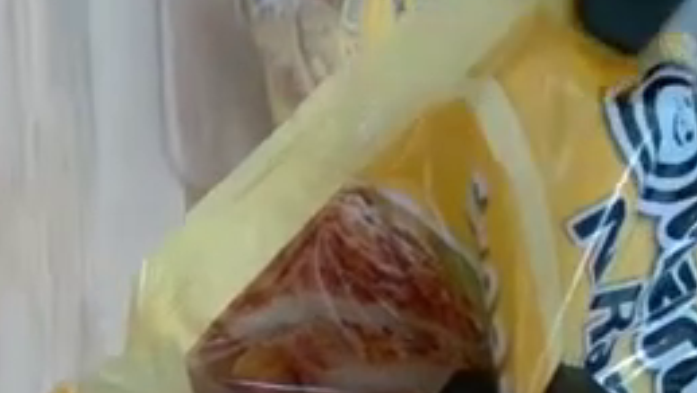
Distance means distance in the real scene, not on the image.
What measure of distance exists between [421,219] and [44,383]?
0.851 ft

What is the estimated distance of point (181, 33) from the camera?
450mm

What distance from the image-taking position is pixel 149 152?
40.9cm

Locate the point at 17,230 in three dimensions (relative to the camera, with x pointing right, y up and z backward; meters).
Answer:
(-0.128, -0.014, -0.349)

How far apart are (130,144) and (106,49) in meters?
0.05

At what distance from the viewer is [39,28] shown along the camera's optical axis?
1.277 ft

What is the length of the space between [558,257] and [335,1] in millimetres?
347

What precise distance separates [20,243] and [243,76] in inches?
6.52

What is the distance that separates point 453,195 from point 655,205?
28 mm

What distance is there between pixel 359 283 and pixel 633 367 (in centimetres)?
3.9

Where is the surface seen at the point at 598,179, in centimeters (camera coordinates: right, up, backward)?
(3.4, 0.2, -11.3)

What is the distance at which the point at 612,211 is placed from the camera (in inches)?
4.43

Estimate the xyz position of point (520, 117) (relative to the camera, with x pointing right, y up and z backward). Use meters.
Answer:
(0.023, 0.010, -0.114)

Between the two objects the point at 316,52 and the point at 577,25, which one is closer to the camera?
the point at 577,25

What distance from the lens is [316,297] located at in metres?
0.12

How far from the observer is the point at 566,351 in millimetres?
106

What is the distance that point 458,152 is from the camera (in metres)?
0.11

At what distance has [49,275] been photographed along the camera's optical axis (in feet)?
1.16

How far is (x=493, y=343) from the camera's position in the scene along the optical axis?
0.362ft
